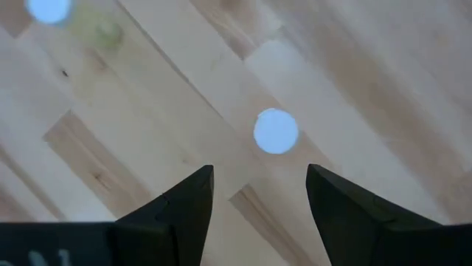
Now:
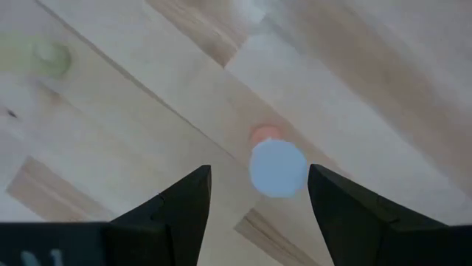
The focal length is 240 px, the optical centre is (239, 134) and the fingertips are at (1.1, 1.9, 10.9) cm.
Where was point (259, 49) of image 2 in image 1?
[273, 51]
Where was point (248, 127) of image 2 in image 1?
[254, 112]
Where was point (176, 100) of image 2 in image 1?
[200, 82]
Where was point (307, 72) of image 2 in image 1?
[309, 75]
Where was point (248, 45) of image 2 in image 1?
[264, 47]
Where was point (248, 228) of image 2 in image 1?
[243, 203]
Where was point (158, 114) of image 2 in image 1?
[184, 92]
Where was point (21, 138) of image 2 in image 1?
[67, 94]
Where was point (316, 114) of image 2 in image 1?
[313, 111]
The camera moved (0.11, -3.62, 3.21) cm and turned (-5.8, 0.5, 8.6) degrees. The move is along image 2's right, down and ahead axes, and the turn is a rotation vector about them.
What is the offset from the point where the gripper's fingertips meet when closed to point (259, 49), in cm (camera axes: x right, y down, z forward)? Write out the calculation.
Same point in image 1: (273, 51)
Lens distortion: small
Without the rotation = (273, 51) rotated by (5.8, -0.5, -8.6) degrees = (257, 19)
Disparity in y = 19 - 49 = -30 px
Pixels from centre = 19 - 134 = -115 px
Depth = (focal length · move down - pixels from centre · move ahead) / disparity = (240 · (-3.62) - (-115) · 3.21) / (-30) = (-868.8 - (-369.15)) / (-30) = -499.65 / (-30) = 16.7 cm
Right of the camera = (x - centre x) · depth / focal length = (259 - 239) · 16.7 / 240 = 1.4 cm
Down from the camera = (y - centre y) · depth / focal length = (49 - 134) · 16.7 / 240 = -5.9 cm
From the fingertips = (right, down, depth) - fingertips = (1.4, -5.9, 16.7) - (1.1, 1.9, 10.9) = (0.3, -7.8, 5.8) cm
Is that point where the fingertips would close? no
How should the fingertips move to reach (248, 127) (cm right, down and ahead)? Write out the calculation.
Same point in image 1: (254, 112)
Lens distortion: small
Without the rotation = (254, 112) rotated by (5.8, -0.5, -8.6) degrees = (247, 85)
Disparity in y = 85 - 127 = -42 px
Pixels from centre = 85 - 134 = -49 px
Depth = (focal length · move down - pixels from centre · move ahead) / disparity = (240 · (-3.62) - (-49) · 3.21) / (-42) = (-868.8 - (-157.29)) / (-42) = -711.51 / (-42) = 16.9 cm
Right of the camera = (x - centre x) · depth / focal length = (248 - 239) · 16.9 / 240 = 0.6 cm
Down from the camera = (y - centre y) · depth / focal length = (127 - 134) · 16.9 / 240 = -0.5 cm
From the fingertips = (right, down, depth) - fingertips = (0.6, -0.5, 16.9) - (1.1, 1.9, 10.9) = (-0.5, -2.4, 6.0) cm
Is that point where the fingertips would close? no
